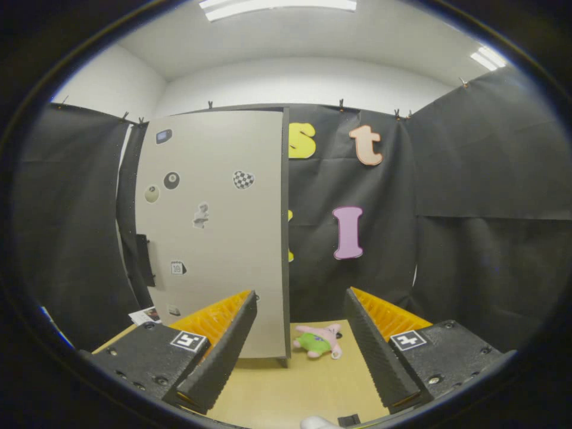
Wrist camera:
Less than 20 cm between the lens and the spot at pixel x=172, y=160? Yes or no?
no
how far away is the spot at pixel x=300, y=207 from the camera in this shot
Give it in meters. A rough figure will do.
1.00 m
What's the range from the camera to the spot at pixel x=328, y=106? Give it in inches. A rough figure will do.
39 in
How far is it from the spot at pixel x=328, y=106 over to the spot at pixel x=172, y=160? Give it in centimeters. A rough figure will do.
103 cm
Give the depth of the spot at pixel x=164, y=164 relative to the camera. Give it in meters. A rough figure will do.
0.38 m
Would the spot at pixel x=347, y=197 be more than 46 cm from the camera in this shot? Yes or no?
yes
